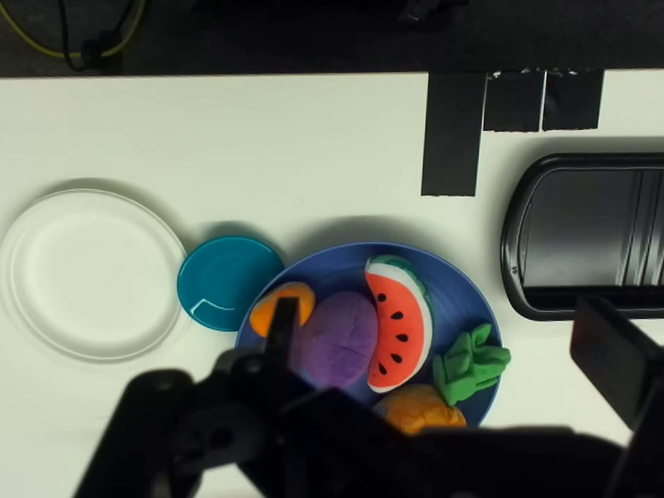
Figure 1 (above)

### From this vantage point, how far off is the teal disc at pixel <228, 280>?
47.2 centimeters

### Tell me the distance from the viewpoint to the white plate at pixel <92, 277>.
47.7 centimeters

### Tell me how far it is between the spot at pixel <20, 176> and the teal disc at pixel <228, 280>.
20.2 centimeters

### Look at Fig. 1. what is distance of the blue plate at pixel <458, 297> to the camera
48.0 centimeters

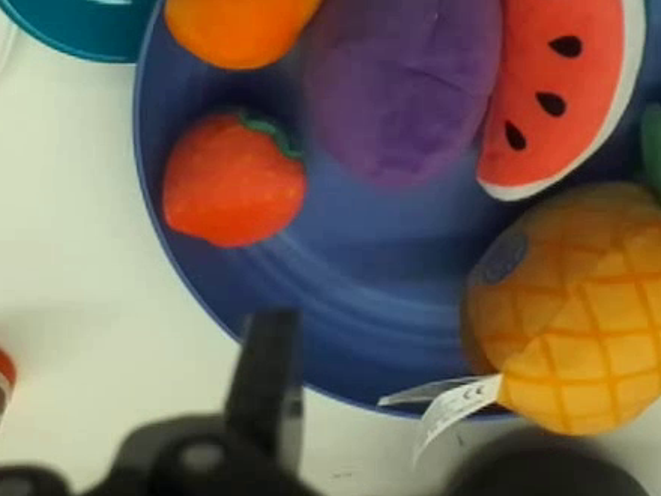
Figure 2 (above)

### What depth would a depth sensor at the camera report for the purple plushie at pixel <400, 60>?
35.1 centimeters

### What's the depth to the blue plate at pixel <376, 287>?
46.7 centimeters

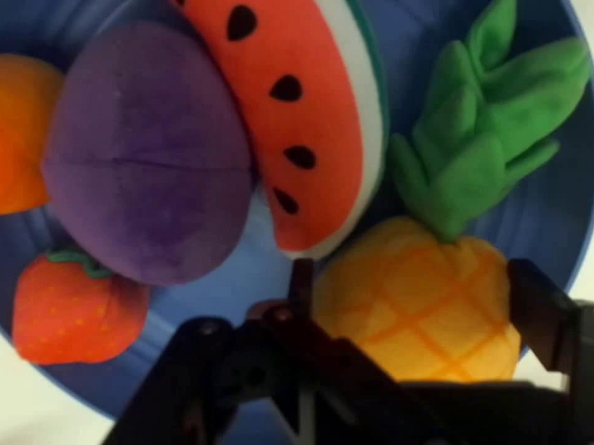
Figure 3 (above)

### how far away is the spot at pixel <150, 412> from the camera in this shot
8.8 centimeters

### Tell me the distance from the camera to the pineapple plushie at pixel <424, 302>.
14.2 centimeters

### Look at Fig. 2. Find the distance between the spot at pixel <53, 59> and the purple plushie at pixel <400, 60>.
14.6 centimeters

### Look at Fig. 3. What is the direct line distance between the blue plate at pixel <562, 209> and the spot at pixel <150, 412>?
16.6 centimeters

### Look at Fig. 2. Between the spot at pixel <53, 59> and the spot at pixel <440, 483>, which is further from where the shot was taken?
the spot at pixel <440, 483>

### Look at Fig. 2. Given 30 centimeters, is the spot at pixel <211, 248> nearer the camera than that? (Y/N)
N

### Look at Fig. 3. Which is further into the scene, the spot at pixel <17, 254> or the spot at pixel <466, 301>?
the spot at pixel <17, 254>

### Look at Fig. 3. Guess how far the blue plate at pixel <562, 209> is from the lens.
17.7 centimeters

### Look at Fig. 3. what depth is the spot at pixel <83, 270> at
18.1 centimeters

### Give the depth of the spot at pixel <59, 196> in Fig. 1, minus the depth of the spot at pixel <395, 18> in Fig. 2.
9.3 centimeters

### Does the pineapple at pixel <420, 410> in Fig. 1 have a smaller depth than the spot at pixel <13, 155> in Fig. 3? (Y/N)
N

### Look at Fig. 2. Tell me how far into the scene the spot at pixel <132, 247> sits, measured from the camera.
46.3 centimeters

